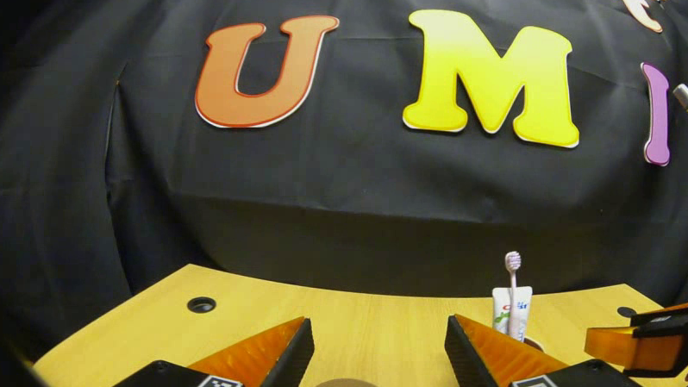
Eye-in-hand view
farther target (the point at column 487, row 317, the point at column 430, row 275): the point at column 430, row 275
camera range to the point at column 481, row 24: 422 millimetres
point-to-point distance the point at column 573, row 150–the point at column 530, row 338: 422 millimetres
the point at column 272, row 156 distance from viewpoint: 503 millimetres
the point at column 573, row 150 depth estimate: 404 millimetres
